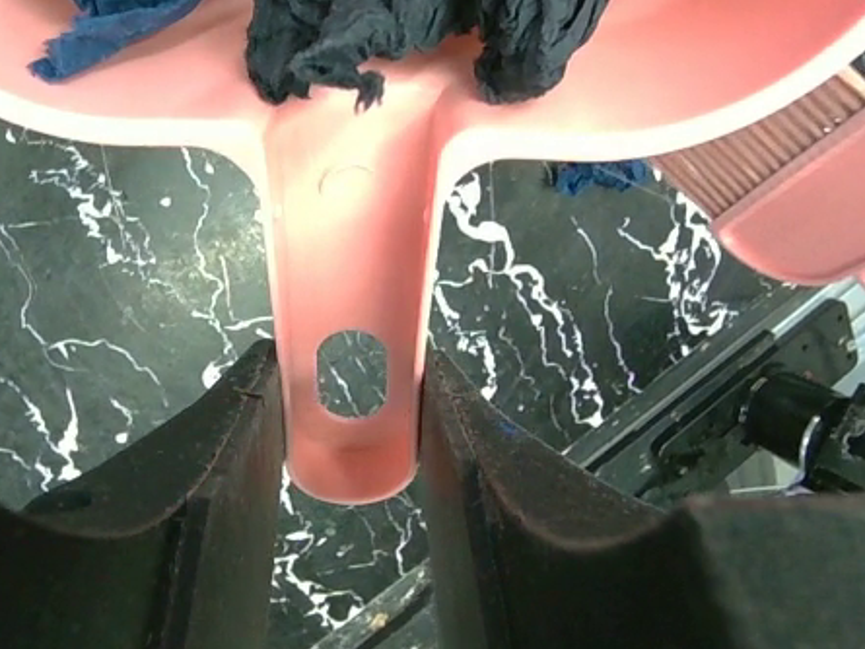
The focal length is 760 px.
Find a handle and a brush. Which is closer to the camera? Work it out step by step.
Handle: at (350, 185), depth ≈ 11.5 cm
Brush: at (817, 195), depth ≈ 29.1 cm
Compare the depths: 11.5 < 29.1
Closer to the camera: handle
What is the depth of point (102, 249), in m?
0.369
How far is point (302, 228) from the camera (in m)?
0.119
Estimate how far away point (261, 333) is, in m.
0.411
